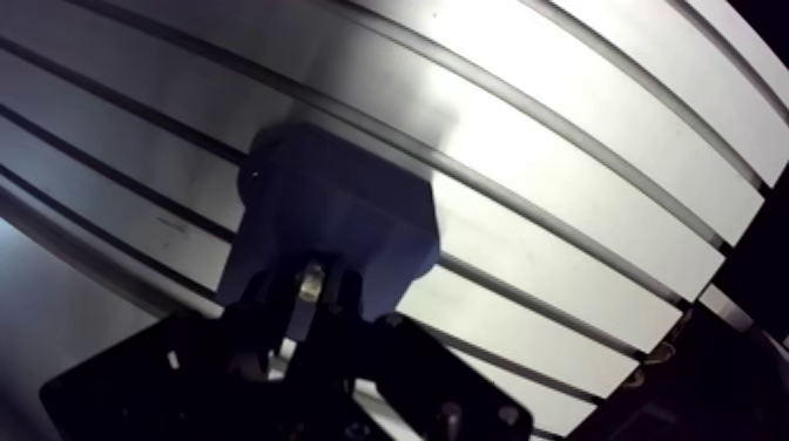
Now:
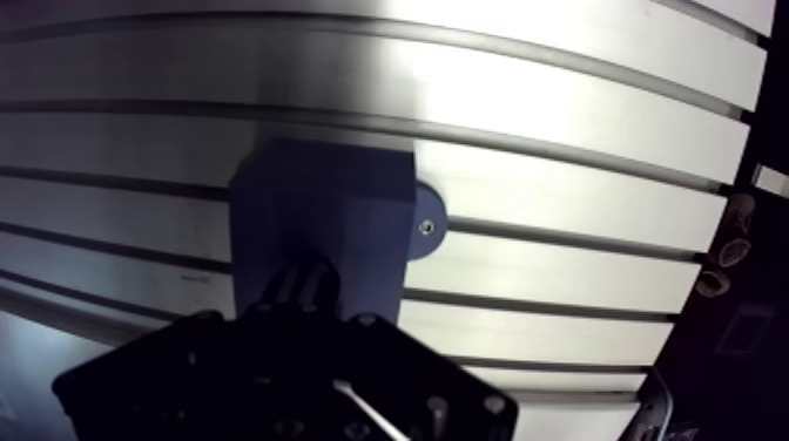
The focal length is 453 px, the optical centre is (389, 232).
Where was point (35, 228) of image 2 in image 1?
[25, 117]
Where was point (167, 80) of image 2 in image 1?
[219, 24]
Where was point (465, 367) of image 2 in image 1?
hidden
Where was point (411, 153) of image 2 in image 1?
[428, 182]
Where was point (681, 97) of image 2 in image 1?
[676, 213]
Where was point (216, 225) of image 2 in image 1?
[212, 181]
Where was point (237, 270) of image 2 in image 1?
[239, 241]
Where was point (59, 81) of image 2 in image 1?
out of view
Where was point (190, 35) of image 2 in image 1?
out of view
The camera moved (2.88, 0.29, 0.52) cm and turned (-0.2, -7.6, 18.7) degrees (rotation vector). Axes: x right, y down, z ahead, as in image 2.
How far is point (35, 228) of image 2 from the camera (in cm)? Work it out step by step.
In image 1: (25, 117)
Lens distortion: too large to triangulate
Depth: about 26.4 cm
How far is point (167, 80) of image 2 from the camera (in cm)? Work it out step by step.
In image 1: (219, 24)
Lens distortion: too large to triangulate
Depth: about 21.6 cm
